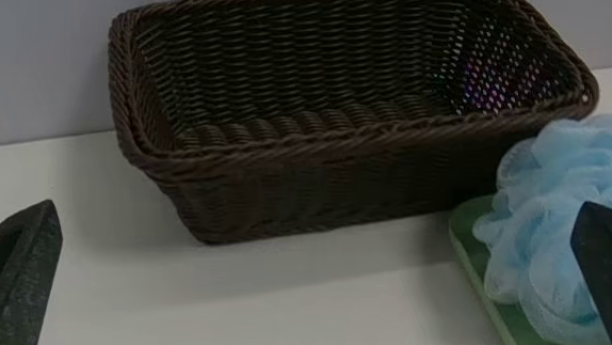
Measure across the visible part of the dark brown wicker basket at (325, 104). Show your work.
Actual size ≈ 29.3 cm
Edge pixels: (118, 132), (585, 67)
Size in the image = sqrt((585 - 118)^2 + (132 - 67)^2) = 472 px
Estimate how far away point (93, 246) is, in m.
0.481
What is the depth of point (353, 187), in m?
0.438
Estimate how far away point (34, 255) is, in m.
0.107
